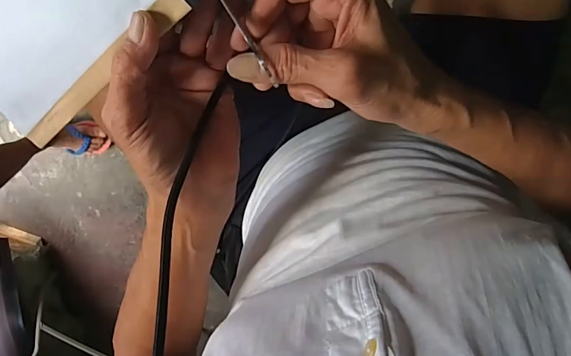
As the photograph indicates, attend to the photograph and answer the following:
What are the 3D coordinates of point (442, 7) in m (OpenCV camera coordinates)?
(0.155, -0.154, 0.355)

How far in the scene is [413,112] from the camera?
0.756ft

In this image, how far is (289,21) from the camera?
230 mm

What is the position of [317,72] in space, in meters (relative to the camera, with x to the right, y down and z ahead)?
(0.017, -0.052, 0.204)

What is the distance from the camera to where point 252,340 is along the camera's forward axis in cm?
24.9

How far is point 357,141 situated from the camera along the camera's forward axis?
36.3 cm

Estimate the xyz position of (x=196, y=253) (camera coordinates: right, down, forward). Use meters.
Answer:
(-0.063, 0.056, 0.297)

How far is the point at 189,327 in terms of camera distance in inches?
13.96

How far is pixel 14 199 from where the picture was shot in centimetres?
122.2

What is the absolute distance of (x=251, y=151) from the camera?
1.576 feet

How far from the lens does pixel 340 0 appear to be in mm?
209

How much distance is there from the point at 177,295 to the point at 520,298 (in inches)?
9.69

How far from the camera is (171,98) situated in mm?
254

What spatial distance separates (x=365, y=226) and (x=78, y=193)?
1101mm
